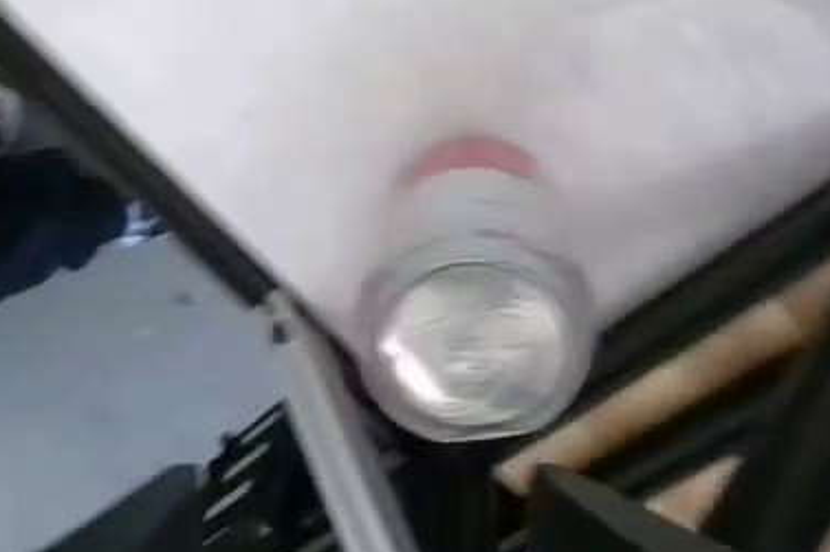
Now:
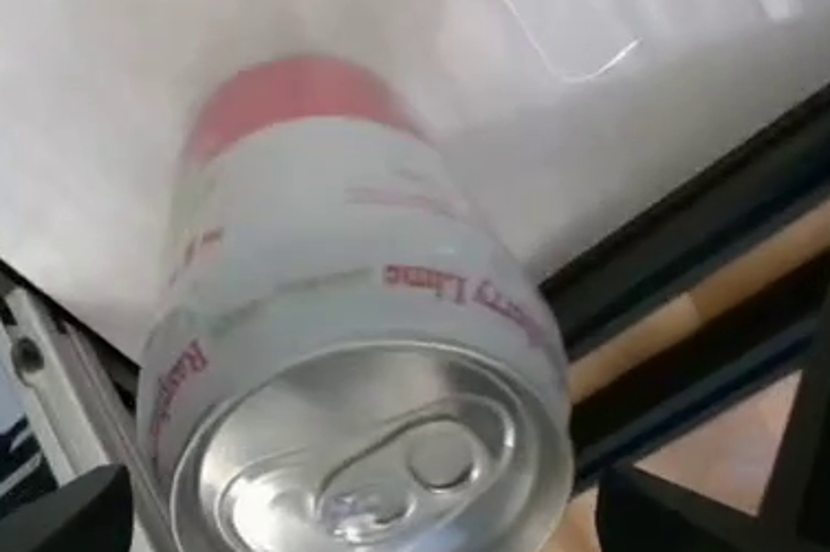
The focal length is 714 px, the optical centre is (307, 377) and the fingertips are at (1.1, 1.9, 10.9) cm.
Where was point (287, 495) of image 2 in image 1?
[429, 350]
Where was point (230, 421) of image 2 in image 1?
[402, 301]
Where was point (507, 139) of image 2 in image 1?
[619, 200]
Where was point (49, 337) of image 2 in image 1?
[294, 323]
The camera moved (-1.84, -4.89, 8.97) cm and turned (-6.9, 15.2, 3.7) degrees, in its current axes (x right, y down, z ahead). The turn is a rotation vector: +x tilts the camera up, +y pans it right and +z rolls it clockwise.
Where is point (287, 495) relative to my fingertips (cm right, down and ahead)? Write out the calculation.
In image 1: (429, 350)
Lens distortion: small
Without the rotation = (429, 350) rotated by (6.9, -15.2, -3.7) degrees = (234, 262)
Disparity in y = 262 - 495 = -233 px
Pixels from centre = 262 - 377 = -115 px
Depth = (focal length * move down - pixels from centre * move ahead) / disparity = (714 * (-4.89) - (-115) * 8.97) / (-233) = (-3491.46 - (-1031.55)) / (-233) = -2459.91 / (-233) = 10.6 cm
Right of the camera = (x - centre x) * depth / focal length = (287 - 307) * 10.6 / 714 = -0.3 cm
Down from the camera = (y - centre y) * depth / focal length = (495 - 377) * 10.6 / 714 = 1.8 cm
Offset = (right, down, depth) - fingertips = (-0.3, 1.8, 10.6) - (1.1, 1.9, 10.9) = (-1.4, -0.1, -0.3) cm
Between the fingers? yes
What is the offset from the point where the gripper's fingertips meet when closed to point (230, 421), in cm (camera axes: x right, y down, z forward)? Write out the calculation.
In image 1: (402, 301)
Lens distortion: small
Without the rotation = (402, 301) rotated by (6.9, -15.2, -3.7) degrees = (203, 212)
Disparity in y = 212 - 421 = -209 px
Pixels from centre = 212 - 377 = -165 px
Depth = (focal length * move down - pixels from centre * move ahead) / disparity = (714 * (-4.89) - (-165) * 8.97) / (-209) = (-3491.46 - (-1480.05)) / (-209) = -2011.41 / (-209) = 9.6 cm
Right of the camera = (x - centre x) * depth / focal length = (230 - 307) * 9.6 / 714 = -1.0 cm
Down from the camera = (y - centre y) * depth / focal length = (421 - 377) * 9.6 / 714 = 0.6 cm
Offset = (right, down, depth) - fingertips = (-1.0, 0.6, 9.6) - (1.1, 1.9, 10.9) = (-2.1, -1.3, -1.3) cm
Between the fingers? maybe
